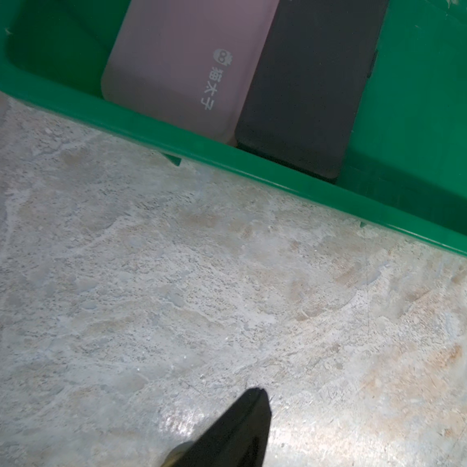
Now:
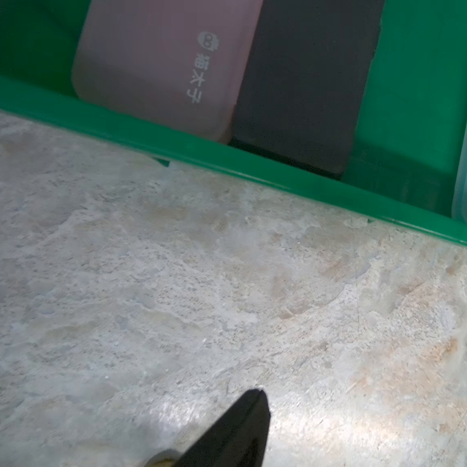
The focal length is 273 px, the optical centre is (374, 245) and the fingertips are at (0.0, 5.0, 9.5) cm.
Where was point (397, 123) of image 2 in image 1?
[399, 140]
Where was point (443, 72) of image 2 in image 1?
[440, 96]
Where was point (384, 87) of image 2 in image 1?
[387, 107]
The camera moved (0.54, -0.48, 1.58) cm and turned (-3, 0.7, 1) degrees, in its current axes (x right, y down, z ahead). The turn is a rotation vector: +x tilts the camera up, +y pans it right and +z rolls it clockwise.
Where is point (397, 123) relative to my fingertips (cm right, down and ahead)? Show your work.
Same point in image 1: (399, 140)
Lens distortion: small
Corrected for the turn = (399, 140) rotated by (3, -0.7, -1) degrees = (394, 123)
Parallax in x = 394 - 397 = -3 px, too small to triangulate
Estimated depth ~ 20.4 cm
Right of the camera ~ 1.7 cm
Down from the camera ~ -8.5 cm
Offset = (right, down, depth) - fingertips = (1.7, -8.5, 20.4) - (0.0, 5.0, 9.5) = (1.7, -13.5, 10.9) cm
Between the fingers? no
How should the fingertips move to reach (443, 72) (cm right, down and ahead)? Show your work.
Same point in image 1: (440, 96)
Lens distortion: small
Corrected for the turn = (440, 96) rotated by (3, -0.7, -1) degrees = (436, 76)
Parallax in x = 436 - 443 = -7 px, too small to triangulate
Estimated depth ~ 21.5 cm
Right of the camera ~ 5.4 cm
Down from the camera ~ -12.8 cm
Offset = (right, down, depth) - fingertips = (5.4, -12.8, 21.5) - (0.0, 5.0, 9.5) = (5.4, -17.8, 12.0) cm
Between the fingers? no
